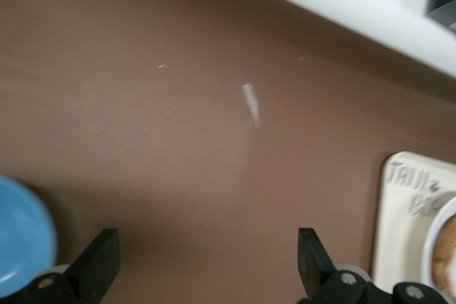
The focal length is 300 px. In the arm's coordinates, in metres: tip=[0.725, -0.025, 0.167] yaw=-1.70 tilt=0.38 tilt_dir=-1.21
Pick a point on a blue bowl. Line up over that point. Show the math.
Blue bowl: at (16, 245)
Where the gripper would land: (166, 191)
Error right in the image ≈ -0.133 m
Error up in the image ≈ -0.036 m
Image right, in the arm's axes = (cos(yaw), sin(yaw)) = (cos(-1.70), sin(-1.70)) = (-0.129, -0.992)
Image up, in the arm's axes = (-sin(yaw), cos(yaw)) = (0.992, -0.129)
Move = error right * image right + error up * image up = -0.133 * (-0.129, -0.992) + (-0.036) * (0.992, -0.129) = (-0.019, 0.137) m
Goal = tip + move = (0.725, -0.025) + (-0.019, 0.137) = (0.706, 0.112) m
Length of the move = sqrt((-0.019)^2 + 0.137^2) = 0.138 m
Lined up already (within 0.02 m)? 0.138 >= 0.02, so no
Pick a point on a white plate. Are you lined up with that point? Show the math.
White plate: at (449, 210)
Where the gripper would land: (166, 191)
Error right in the image ≈ 0.398 m
Error up in the image ≈ -0.051 m
Image right, in the arm's axes = (cos(yaw), sin(yaw)) = (cos(-1.70), sin(-1.70)) = (-0.129, -0.992)
Image up, in the arm's axes = (-sin(yaw), cos(yaw)) = (0.992, -0.129)
Move = error right * image right + error up * image up = 0.398 * (-0.129, -0.992) + (-0.051) * (0.992, -0.129) = (-0.102, -0.388) m
Goal = tip + move = (0.725, -0.025) + (-0.102, -0.388) = (0.623, -0.413) m
Length of the move = sqrt((-0.102)^2 + (-0.388)^2) = 0.401 m
Lined up (within 0.02 m)? 0.401 >= 0.02, so no
